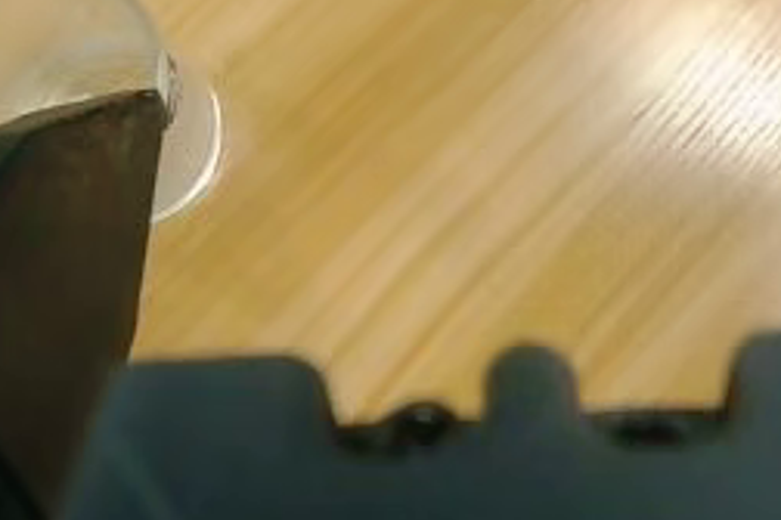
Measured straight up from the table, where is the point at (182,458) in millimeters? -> 269
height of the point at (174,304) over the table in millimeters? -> 0
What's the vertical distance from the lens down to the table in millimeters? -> 325
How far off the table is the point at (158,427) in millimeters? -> 268
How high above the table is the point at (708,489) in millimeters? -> 275
